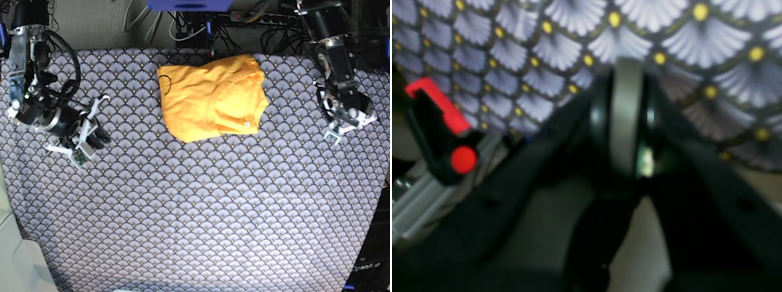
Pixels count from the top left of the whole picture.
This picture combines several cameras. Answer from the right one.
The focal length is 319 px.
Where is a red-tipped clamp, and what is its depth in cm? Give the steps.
Position in the image: (439, 124)
Edges: (419, 79), (462, 177)
Size in the image = sqrt((462 - 419)**2 + (177 - 79)**2) = 107 px
Physical size ~ 8.9 cm
Depth = focal length * physical size / size in the image = 319 * 8.9 / 107 = 26.5 cm
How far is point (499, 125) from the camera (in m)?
0.25
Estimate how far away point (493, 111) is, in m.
0.24
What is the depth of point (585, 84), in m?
0.17
